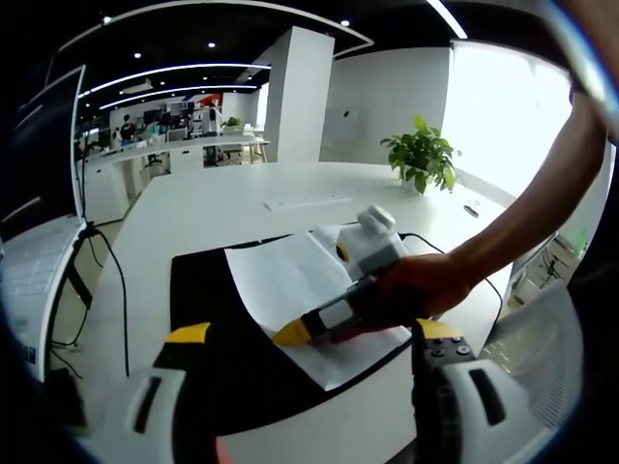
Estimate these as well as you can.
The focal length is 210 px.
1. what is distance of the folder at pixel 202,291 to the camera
~0.272 m
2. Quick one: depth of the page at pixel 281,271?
~0.335 m
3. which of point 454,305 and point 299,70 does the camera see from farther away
point 299,70
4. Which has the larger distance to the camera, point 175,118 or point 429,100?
point 175,118
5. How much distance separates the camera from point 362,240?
~0.222 m
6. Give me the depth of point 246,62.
~3.765 m
